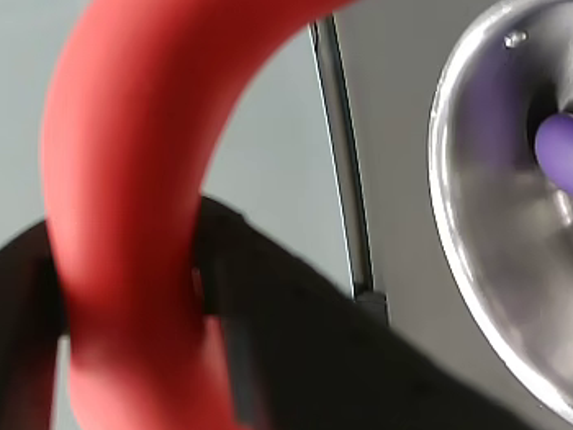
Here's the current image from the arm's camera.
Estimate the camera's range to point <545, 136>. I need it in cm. approximately 36.5 cm
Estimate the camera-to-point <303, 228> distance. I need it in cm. approximately 57.9 cm
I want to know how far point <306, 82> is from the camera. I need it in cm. approximately 56.2 cm
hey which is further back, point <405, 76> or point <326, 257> point <326, 257>
